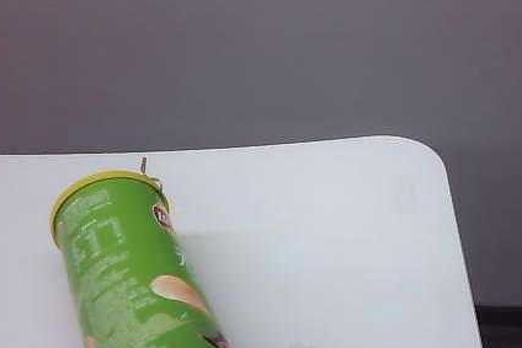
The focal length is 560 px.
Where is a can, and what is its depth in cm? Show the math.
Location: (140, 310)
Edge pixels: (84, 338), (208, 304)
Apparent size = √((208 − 84)² + (338 − 304)²) = 129 px
Real size ≈ 6.1 cm
Depth = focal length × real size ÷ apparent size = 560 × 6.1 ÷ 129 = 26.5 cm
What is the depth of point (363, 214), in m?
0.413
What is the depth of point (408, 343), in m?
0.327
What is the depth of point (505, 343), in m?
1.133
